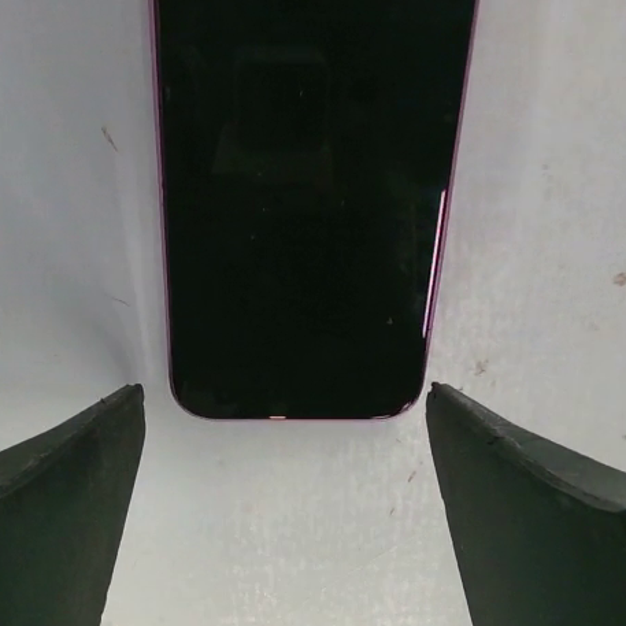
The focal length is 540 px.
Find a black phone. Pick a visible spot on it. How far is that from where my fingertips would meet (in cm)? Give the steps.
Where the fingertips would meet: pixel (282, 393), depth ~ 14.9 cm
Black phone: pixel (310, 113), depth ~ 12.6 cm
Forward = object depth - fingertip depth = 12.6 - 14.9 = -2.3 cm
Right of the fingertips ~ 0.7 cm
Down from the fingertips ~ -6.9 cm
Distance = sqrt(forward**2 + right**2 + down**2) = sqrt((-2.3)**2 + 0.7**2 + (-6.9)**2) = 7.3 cm
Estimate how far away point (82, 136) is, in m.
0.130
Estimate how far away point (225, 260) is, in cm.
13.9
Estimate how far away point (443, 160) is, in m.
0.132
